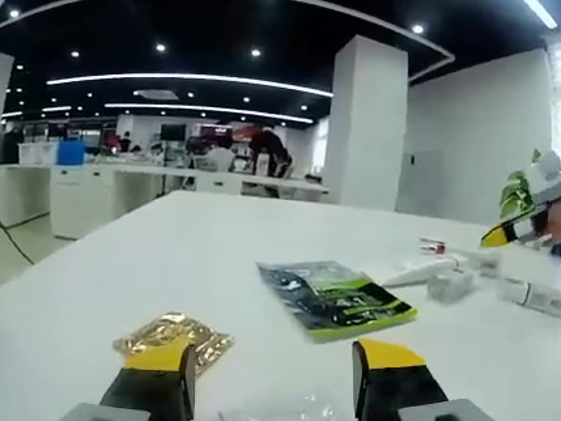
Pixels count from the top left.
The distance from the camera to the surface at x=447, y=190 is 281cm.
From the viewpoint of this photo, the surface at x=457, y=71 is 263cm away.
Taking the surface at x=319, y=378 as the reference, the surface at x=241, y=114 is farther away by 487cm.
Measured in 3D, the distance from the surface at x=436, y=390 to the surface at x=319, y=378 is 11cm.
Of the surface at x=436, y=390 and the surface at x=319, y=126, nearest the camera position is the surface at x=436, y=390.
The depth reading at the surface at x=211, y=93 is 485cm.
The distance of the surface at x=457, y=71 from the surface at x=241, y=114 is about 380cm.
